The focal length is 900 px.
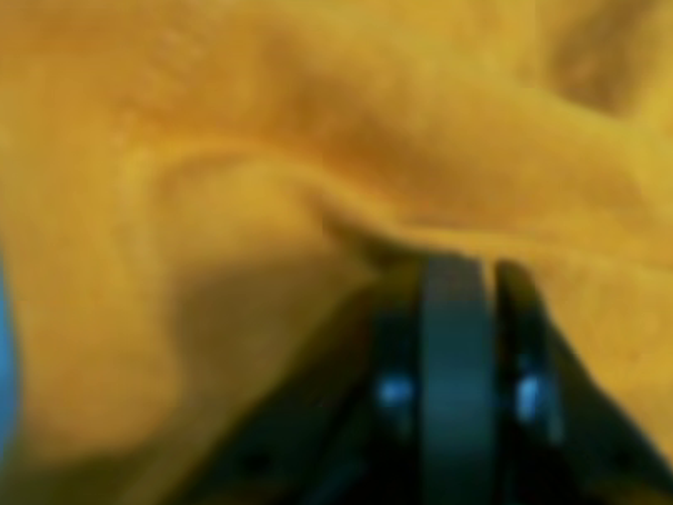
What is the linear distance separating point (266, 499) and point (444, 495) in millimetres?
21

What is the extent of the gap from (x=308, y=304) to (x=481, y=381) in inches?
1.51

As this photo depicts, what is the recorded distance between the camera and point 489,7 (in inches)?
5.53

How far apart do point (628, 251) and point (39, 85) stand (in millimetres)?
84

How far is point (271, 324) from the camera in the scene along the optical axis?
4.93 inches

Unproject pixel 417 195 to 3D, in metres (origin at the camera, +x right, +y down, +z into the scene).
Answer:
(0.012, -0.008, 0.133)

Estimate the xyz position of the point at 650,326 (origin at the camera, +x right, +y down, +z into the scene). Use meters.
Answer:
(0.047, 0.011, 0.129)

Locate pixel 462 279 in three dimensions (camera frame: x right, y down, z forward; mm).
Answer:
(15, 3, 107)

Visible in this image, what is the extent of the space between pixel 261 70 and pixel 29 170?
0.032 m

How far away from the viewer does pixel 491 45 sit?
13.9 cm

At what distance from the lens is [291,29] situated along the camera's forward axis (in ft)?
0.416

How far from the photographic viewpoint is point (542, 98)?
133 millimetres

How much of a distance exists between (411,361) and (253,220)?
40mm

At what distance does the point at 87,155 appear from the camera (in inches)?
4.92

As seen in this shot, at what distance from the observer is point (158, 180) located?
0.420 feet

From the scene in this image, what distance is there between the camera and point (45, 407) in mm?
119

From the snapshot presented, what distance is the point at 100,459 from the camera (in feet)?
0.389
